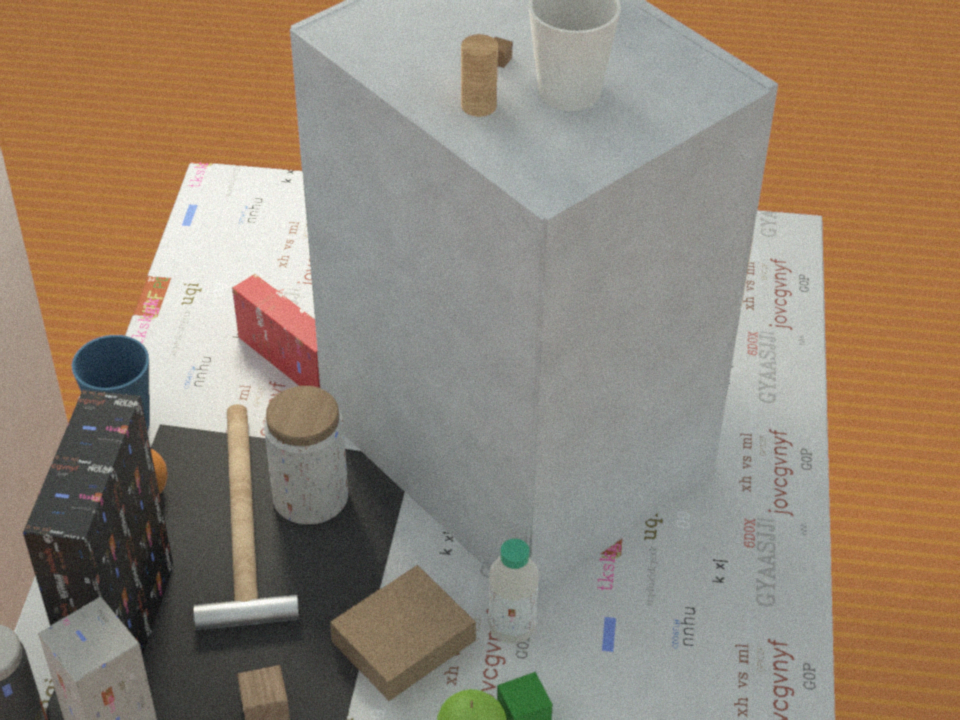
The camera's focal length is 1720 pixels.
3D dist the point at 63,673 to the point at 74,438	0.2 m
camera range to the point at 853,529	3.0 m
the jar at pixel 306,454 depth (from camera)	1.9 m
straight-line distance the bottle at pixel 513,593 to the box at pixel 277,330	0.5 m
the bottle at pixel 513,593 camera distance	1.8 m
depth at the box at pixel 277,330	2.1 m
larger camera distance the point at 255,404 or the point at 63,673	The point at 255,404
